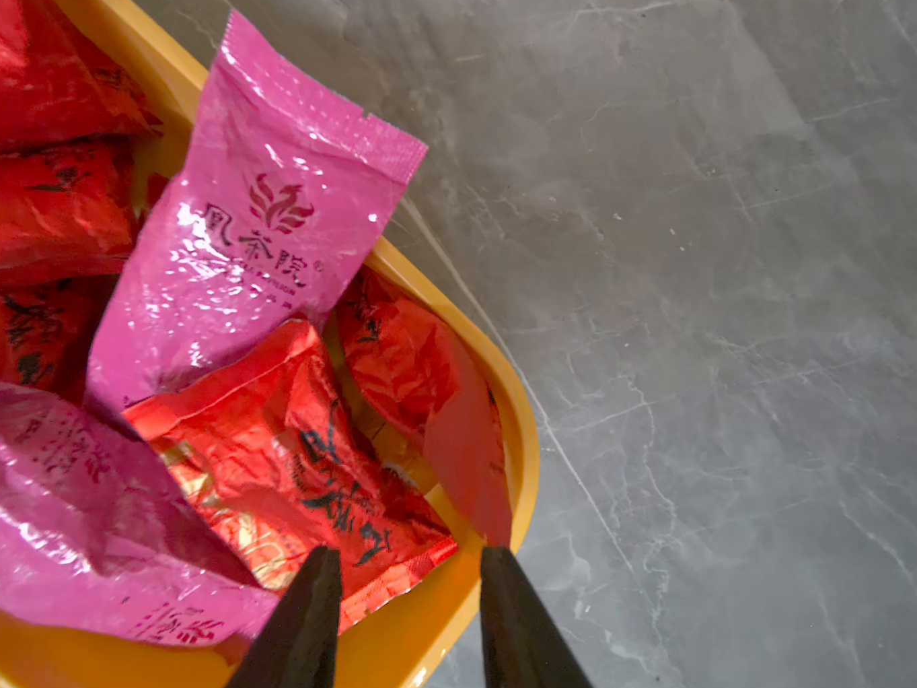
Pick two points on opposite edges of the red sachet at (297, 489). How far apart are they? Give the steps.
Real span ≈ 8.8 cm
Opposite edges: (218, 370), (376, 608)
Apparent span = √((376 − 218)² + (608 − 370)²) = 286 px
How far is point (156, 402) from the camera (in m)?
0.120
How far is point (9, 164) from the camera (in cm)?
14.5
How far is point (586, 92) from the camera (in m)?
0.220
